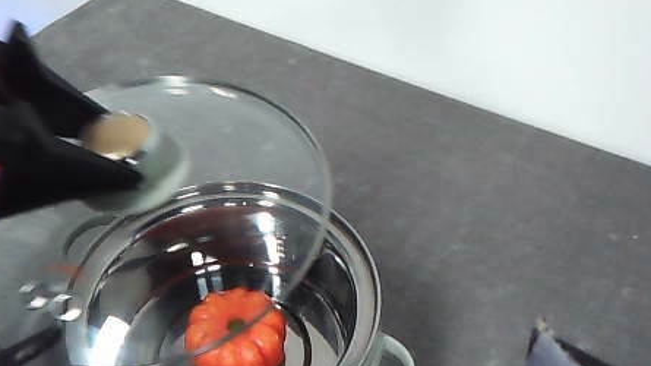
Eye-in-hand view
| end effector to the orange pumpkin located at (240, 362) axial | 320 mm |
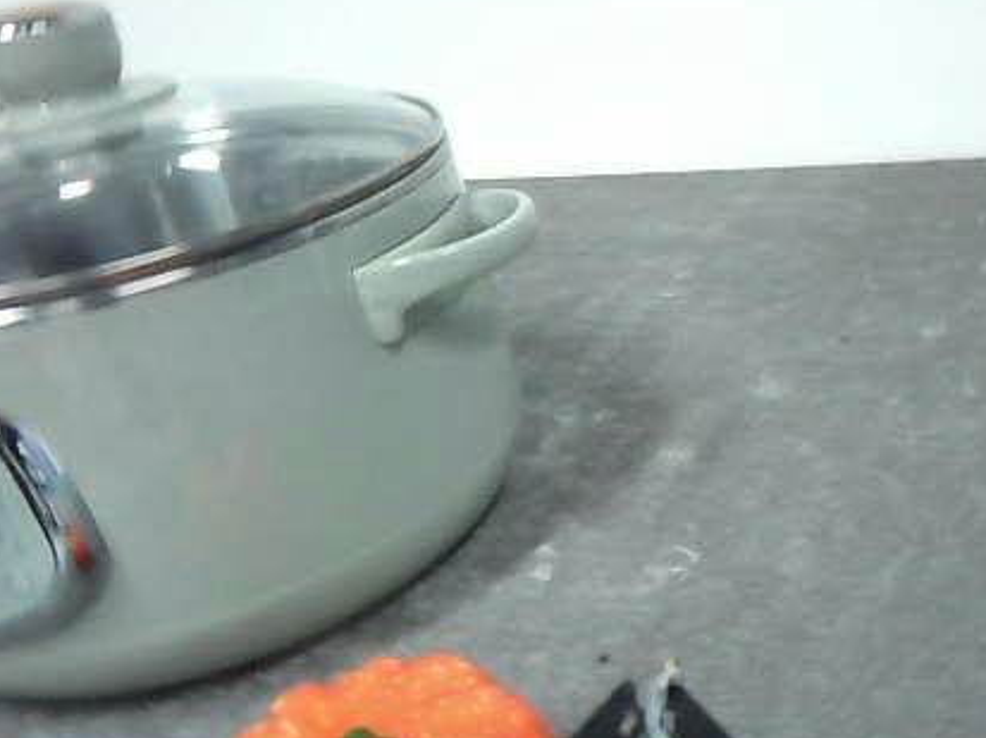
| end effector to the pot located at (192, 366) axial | 169 mm |
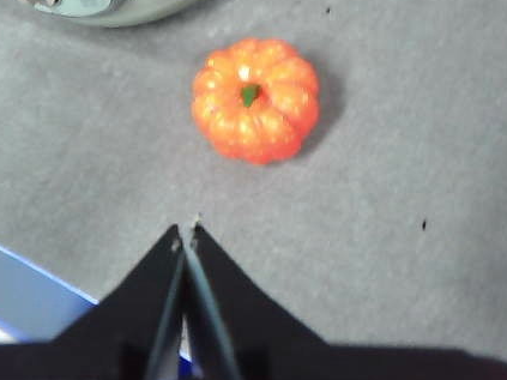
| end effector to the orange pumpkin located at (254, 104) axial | 194 mm |
